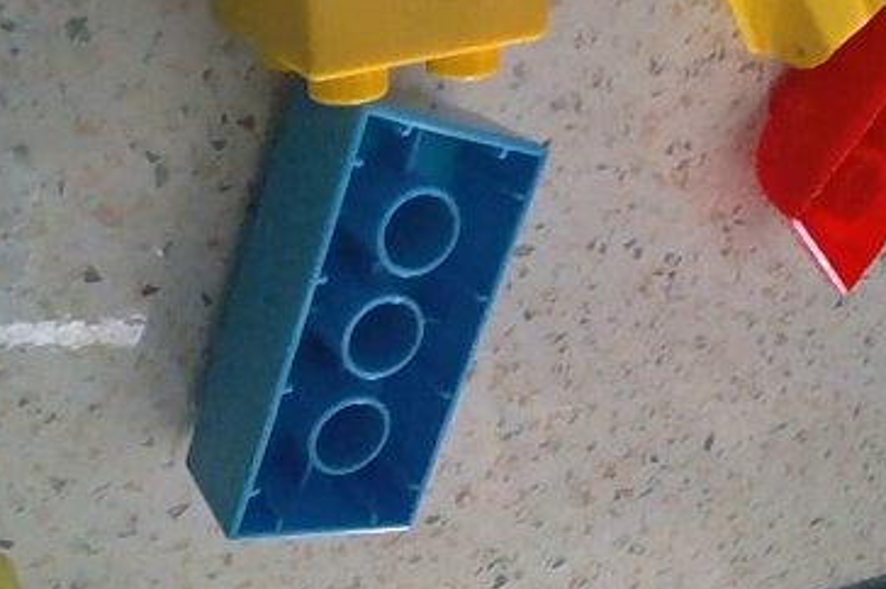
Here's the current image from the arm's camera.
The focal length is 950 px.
breadth of the blue lego at (376, 247) (metres): 0.036
farthest of the small red lego at (870, 125) and the blue lego at (376, 247): small red lego
Distance (the small red lego at (870, 125), the blue lego at (376, 247)) (metres): 0.100
